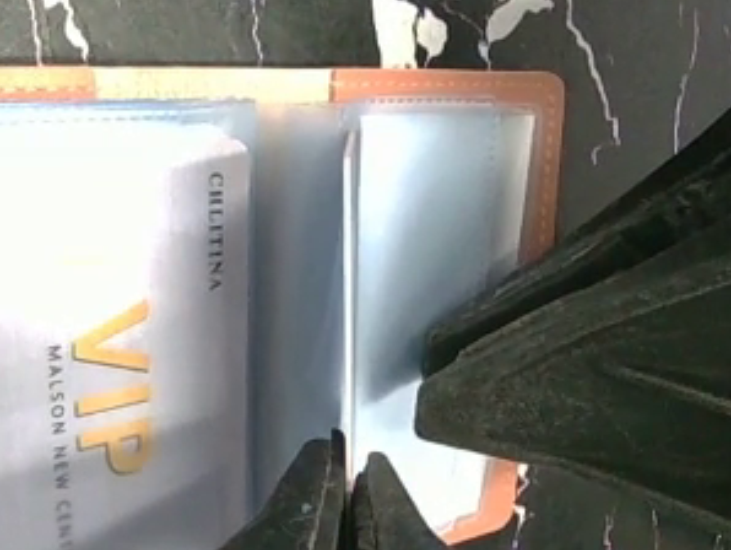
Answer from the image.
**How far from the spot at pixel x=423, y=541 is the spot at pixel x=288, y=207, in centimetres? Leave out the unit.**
7.4

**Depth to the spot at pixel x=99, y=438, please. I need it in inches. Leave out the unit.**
5.5

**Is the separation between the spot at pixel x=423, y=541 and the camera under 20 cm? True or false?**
True.

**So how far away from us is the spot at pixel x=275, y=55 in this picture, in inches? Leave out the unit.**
6.3

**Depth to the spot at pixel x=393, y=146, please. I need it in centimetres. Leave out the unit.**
17.2

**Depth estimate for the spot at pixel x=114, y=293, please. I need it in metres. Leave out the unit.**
0.137

